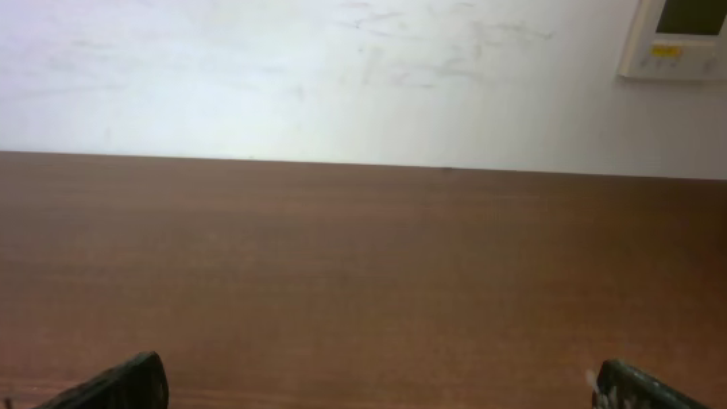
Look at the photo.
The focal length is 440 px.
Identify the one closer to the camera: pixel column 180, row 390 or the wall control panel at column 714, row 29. pixel column 180, row 390
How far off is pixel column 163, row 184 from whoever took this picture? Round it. roughly 22 inches
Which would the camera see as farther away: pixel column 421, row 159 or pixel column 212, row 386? pixel column 421, row 159
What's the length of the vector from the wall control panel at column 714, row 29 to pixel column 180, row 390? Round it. roughly 27 inches
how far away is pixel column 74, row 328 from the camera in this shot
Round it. roughly 13 inches
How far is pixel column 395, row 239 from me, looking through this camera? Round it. roughly 18 inches
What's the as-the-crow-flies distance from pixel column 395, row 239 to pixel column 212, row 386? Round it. roughly 9 inches
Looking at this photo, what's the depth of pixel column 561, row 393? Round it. roughly 11 inches
